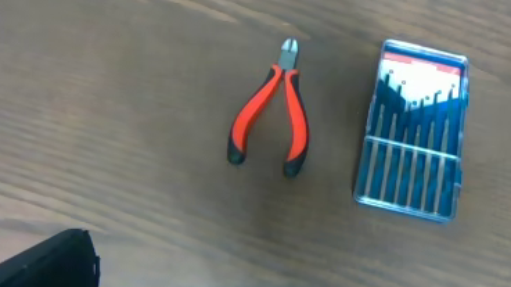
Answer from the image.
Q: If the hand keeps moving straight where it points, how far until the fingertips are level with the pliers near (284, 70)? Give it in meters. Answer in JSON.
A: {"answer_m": 0.252}
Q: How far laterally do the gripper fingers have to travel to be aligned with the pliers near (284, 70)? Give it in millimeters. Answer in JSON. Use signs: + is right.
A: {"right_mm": -25}
